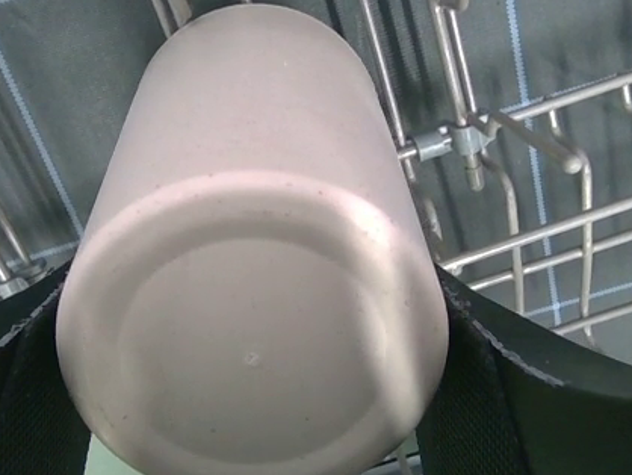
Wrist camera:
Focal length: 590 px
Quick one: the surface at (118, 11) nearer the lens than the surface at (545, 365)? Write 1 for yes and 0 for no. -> 0
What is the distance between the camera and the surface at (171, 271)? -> Approximately 3 in.
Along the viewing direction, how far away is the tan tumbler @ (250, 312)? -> Estimated at 4 in.
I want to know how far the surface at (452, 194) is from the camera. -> Roughly 11 in.
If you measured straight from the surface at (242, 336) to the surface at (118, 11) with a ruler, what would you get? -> I get 7 in.
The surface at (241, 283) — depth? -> 4 in or so.
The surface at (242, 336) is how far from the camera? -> It's 4 in away.
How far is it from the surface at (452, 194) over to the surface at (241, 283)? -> They're about 8 in apart.
